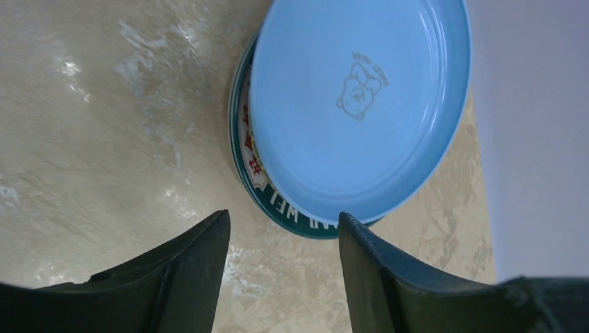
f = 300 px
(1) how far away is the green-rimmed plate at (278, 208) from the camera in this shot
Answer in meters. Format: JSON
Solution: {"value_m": 0.224}
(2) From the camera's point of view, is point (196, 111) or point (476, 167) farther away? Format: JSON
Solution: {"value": "point (476, 167)"}
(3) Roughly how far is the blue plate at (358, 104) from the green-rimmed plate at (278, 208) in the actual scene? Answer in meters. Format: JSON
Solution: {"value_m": 0.100}
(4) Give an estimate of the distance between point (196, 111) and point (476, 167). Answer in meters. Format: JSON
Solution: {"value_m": 0.371}
